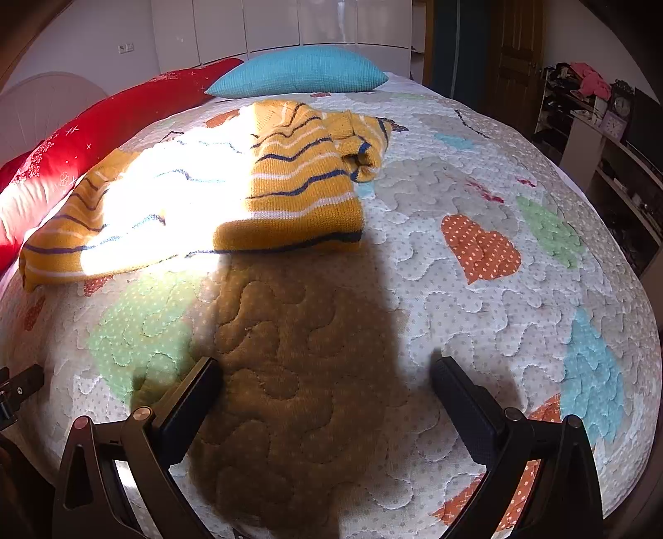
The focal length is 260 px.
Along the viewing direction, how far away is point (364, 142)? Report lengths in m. about 0.17m
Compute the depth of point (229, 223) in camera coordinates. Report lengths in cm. about 12cm
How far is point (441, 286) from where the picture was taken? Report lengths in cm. about 12cm
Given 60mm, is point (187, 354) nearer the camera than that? nope
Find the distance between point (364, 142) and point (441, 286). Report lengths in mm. about 120mm
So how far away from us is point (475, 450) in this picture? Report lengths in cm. about 6cm
